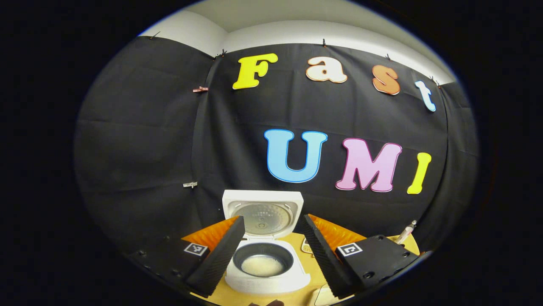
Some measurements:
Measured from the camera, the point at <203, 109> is 0.785 metres away.
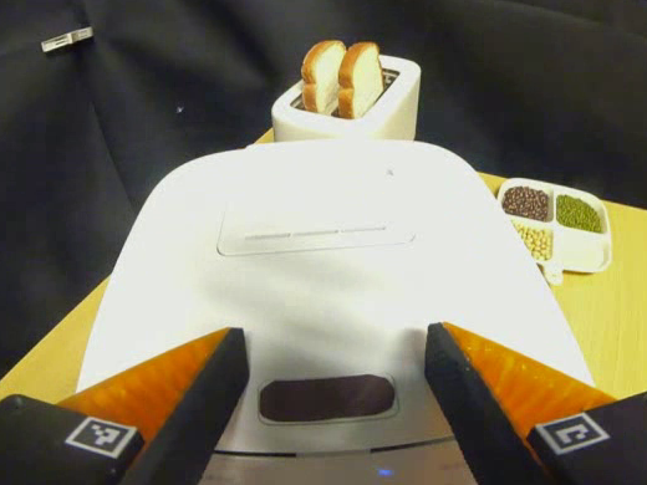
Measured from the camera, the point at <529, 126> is 0.499 metres away.
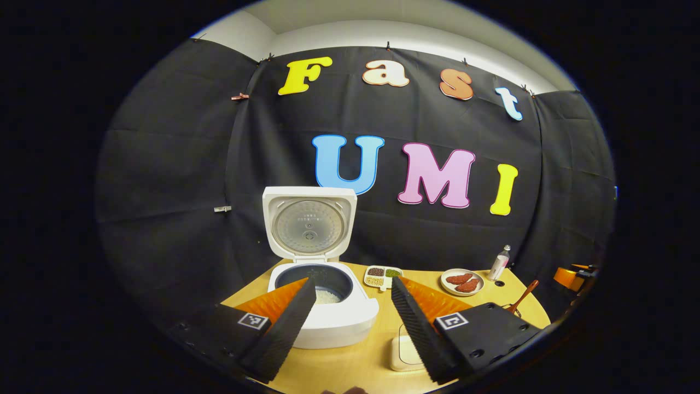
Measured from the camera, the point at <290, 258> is 0.474 metres away.
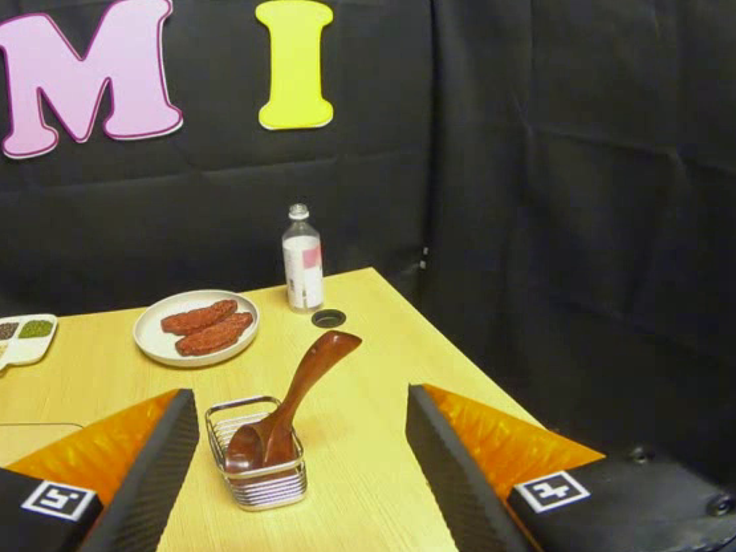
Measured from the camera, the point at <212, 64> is 0.655 metres away.
